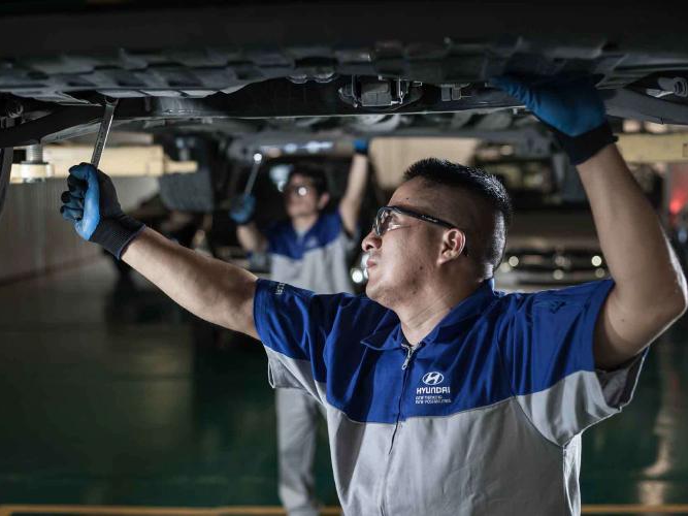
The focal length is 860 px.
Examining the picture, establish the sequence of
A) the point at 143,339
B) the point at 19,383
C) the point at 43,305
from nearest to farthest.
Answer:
the point at 19,383
the point at 143,339
the point at 43,305

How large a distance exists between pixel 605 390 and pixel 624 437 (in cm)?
370

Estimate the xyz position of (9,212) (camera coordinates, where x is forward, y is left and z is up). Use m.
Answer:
(11.27, 4.39, 0.60)

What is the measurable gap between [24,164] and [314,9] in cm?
155

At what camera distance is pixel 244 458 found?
4.77m

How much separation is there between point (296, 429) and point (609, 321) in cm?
263

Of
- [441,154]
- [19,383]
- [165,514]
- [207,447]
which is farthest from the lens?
[441,154]

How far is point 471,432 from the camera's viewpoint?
182cm

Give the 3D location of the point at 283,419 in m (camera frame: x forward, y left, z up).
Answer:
(4.09, 0.29, -0.77)

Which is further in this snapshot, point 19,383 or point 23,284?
point 23,284

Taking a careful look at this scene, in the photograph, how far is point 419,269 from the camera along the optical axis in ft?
6.43

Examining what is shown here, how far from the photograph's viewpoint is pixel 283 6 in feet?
4.73

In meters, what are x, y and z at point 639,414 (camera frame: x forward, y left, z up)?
(5.51, -1.89, -1.00)

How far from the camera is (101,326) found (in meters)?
8.59

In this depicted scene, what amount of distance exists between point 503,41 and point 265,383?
206 inches

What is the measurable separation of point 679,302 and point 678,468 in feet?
11.2

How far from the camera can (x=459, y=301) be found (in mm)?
2011

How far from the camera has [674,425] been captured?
5264 millimetres

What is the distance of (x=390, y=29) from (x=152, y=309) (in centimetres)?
849

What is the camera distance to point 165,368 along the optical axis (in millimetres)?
6816

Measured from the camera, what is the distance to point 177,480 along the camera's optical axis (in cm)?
444

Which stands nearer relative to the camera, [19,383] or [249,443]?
[249,443]

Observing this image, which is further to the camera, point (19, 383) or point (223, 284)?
point (19, 383)
